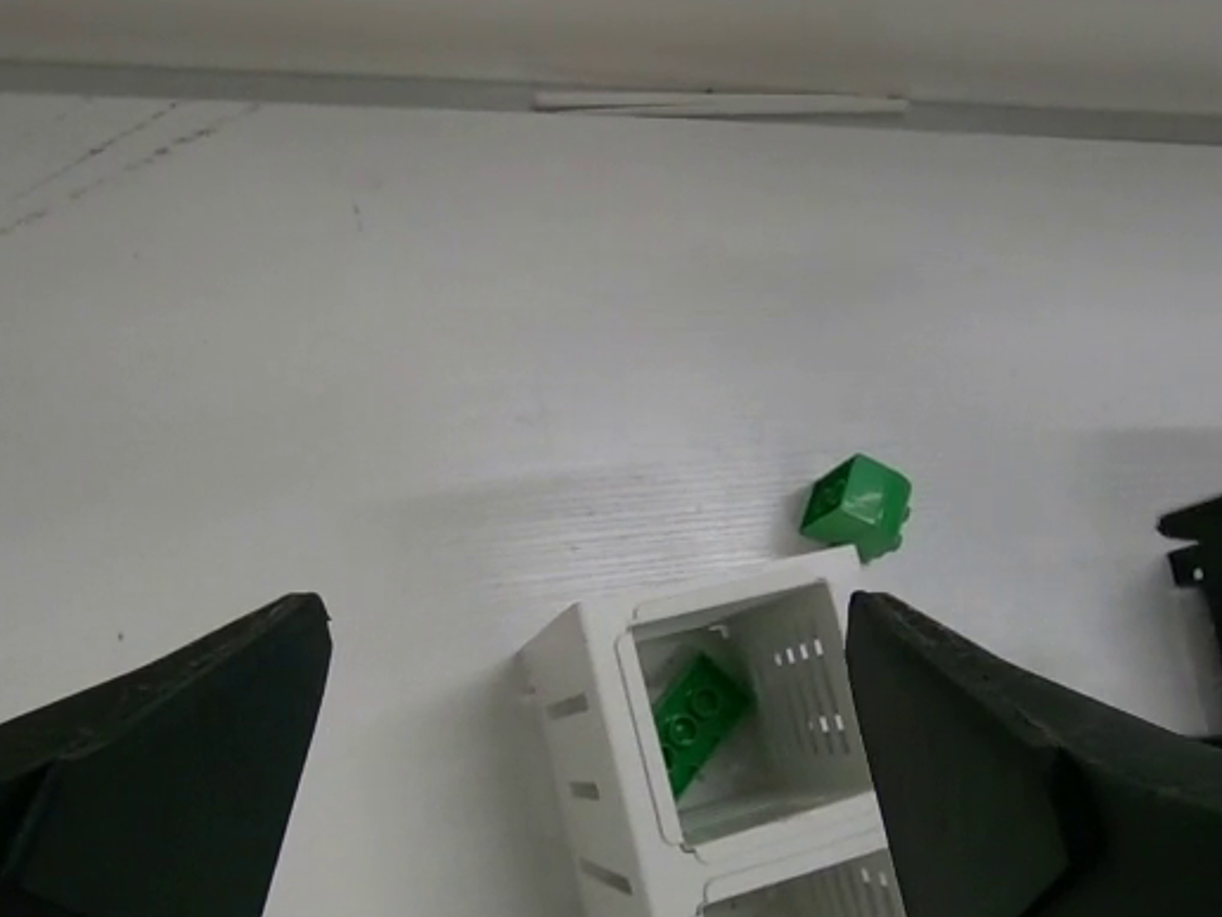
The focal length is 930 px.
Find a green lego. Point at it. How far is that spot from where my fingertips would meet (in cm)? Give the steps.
Where the fingertips would meet: at (581, 611), depth ≈ 14.9 cm
Green lego: at (860, 503), depth ≈ 43.7 cm
Ahead = object depth - fingertip depth = 43.7 - 14.9 = 28.8 cm
Right of the fingertips ≈ 12.0 cm
Down from the fingertips ≈ -1.9 cm
Straight-line distance = √(ahead² + right² + down²) = √(28.8² + 12.0² + (-1.9)²) = 31.3 cm
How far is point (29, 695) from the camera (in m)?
0.378
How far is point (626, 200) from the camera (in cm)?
50.7
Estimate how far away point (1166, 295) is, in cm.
57.9
